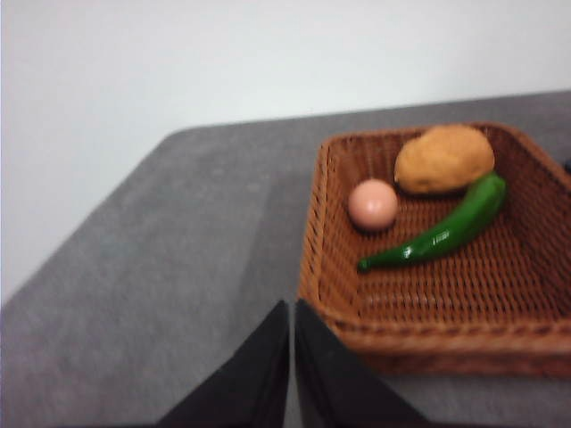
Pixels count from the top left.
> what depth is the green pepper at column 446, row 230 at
Roughly 31.0 centimetres.
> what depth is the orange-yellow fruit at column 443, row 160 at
Roughly 36.1 centimetres.
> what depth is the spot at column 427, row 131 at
Roughly 38.6 centimetres.
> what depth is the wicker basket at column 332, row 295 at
Roughly 25.1 centimetres.
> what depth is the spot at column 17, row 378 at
Roughly 27.8 centimetres.
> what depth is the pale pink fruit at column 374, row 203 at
Roughly 33.9 centimetres.
